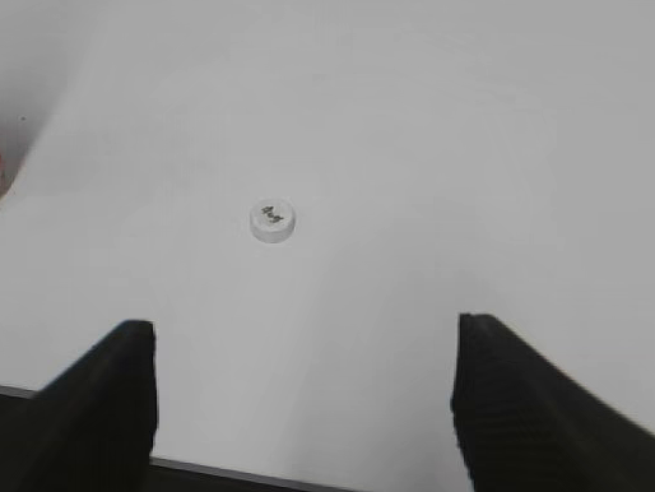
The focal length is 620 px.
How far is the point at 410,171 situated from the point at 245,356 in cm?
18.2

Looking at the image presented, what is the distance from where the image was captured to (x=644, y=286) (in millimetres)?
405

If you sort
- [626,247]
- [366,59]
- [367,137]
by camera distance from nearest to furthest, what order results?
[626,247]
[367,137]
[366,59]

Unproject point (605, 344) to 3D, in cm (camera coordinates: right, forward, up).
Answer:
(16.6, 38.1, -5.9)

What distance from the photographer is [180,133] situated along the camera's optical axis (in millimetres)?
465

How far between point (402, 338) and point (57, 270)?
8.63 inches

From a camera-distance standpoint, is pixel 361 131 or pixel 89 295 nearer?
pixel 89 295

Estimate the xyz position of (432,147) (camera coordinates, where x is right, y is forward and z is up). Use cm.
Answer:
(7.8, 46.6, 7.4)

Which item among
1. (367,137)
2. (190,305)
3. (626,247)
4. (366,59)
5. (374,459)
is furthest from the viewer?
(366,59)

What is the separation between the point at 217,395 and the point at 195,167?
17.2 cm

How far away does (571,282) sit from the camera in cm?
40.5

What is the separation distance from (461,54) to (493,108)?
67 mm

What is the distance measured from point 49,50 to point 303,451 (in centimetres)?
38.7

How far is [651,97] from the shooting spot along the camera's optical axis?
504 millimetres

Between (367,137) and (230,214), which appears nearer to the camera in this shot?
(230,214)

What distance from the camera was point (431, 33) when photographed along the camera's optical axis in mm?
541

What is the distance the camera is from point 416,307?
0.391 metres

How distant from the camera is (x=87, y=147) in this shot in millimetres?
453

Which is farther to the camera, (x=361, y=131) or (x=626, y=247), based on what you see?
(x=361, y=131)

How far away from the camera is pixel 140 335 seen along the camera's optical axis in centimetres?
10.8

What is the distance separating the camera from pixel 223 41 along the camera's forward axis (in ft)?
1.726

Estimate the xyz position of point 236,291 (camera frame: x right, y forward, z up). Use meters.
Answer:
(-0.057, 0.392, -0.028)

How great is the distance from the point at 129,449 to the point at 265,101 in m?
0.412
